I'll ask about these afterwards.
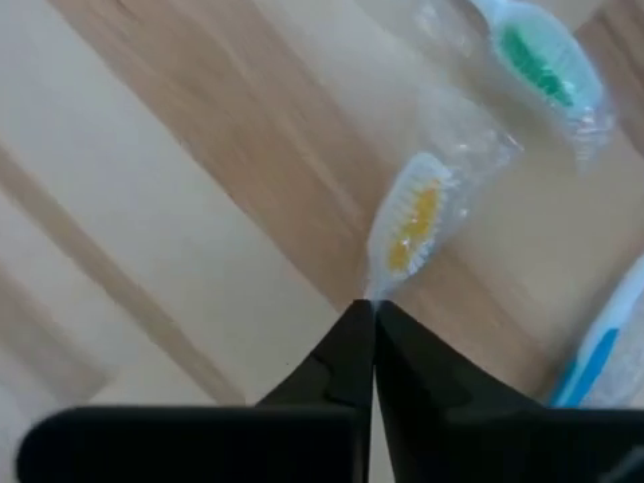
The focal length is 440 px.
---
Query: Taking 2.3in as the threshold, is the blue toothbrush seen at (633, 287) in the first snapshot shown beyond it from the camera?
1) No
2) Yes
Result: 2)
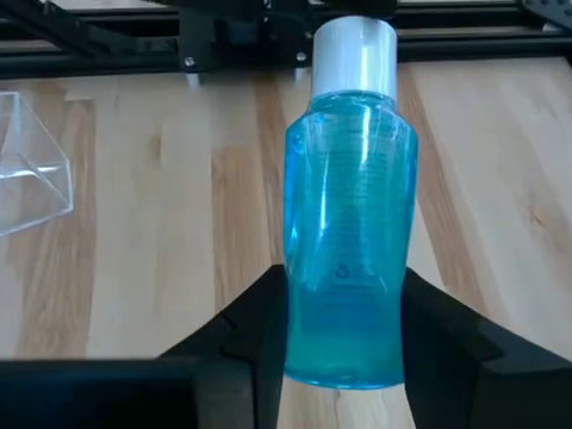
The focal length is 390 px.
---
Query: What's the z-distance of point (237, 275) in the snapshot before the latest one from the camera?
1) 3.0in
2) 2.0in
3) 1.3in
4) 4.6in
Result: 4)
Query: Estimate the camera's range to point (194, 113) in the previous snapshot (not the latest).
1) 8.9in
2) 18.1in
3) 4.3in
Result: 3)
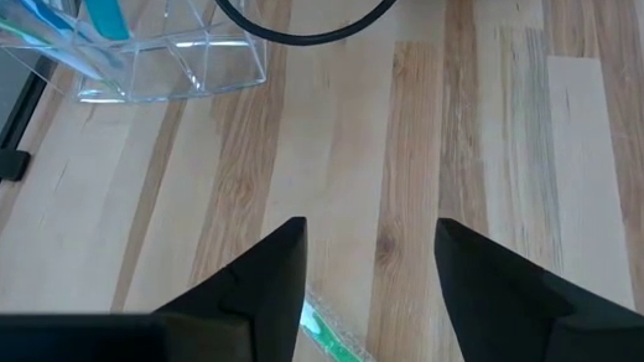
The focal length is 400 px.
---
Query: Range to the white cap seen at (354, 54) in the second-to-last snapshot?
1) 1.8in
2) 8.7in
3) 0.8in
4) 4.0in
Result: 4)
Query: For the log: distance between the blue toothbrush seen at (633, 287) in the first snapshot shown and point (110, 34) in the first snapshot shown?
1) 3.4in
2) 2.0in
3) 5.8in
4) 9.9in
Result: 3)
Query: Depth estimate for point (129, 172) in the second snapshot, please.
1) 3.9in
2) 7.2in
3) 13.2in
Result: 3)
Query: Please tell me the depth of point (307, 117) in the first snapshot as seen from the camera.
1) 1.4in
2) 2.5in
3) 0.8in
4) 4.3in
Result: 4)
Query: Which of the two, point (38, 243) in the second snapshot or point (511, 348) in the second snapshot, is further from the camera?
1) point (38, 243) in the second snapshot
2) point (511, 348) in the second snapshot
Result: 1)
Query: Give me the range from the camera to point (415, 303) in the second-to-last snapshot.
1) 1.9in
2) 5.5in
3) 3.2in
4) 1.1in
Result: 3)
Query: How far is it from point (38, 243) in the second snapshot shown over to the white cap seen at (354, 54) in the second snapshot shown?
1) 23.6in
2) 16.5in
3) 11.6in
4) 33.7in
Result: 3)
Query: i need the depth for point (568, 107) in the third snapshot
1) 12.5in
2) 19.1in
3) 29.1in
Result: 1)
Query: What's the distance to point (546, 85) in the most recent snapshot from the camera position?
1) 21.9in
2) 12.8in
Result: 2)
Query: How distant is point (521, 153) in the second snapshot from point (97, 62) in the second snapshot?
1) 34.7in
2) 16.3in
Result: 2)
